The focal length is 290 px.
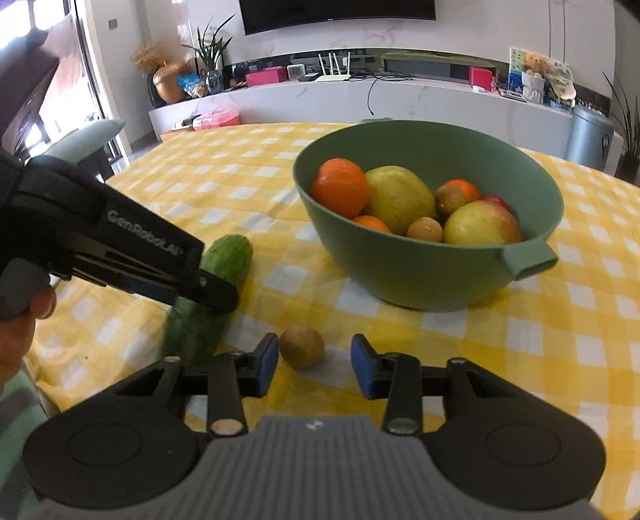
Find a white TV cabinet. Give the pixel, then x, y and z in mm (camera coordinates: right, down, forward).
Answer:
(360,100), at (254, -934, 1452)

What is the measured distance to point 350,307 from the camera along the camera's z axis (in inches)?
8.04

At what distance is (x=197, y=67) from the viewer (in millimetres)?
1811

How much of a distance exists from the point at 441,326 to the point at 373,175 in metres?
0.119

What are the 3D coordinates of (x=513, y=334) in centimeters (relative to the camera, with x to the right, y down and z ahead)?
(13.3, 4.3, 16.5)

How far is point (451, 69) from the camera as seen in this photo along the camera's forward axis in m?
1.334

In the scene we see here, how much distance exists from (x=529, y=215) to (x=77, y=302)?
16.97 inches

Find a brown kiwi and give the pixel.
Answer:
(302, 346)

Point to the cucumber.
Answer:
[226, 256]

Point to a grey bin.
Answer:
[588, 138]

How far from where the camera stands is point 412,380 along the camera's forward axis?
0.258ft

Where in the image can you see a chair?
(80,144)

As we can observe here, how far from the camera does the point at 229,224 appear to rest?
29.7cm

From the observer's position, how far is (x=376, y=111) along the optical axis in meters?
1.466

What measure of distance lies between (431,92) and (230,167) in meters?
1.363

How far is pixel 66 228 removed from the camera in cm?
7.1

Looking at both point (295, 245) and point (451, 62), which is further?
point (451, 62)

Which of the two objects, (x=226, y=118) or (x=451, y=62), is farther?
(x=226, y=118)

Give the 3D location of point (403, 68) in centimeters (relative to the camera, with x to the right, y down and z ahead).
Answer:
(53.8, -121.5, 145.1)

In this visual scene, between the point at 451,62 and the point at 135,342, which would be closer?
the point at 135,342

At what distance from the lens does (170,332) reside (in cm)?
16.0

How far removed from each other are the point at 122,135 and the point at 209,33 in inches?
46.44
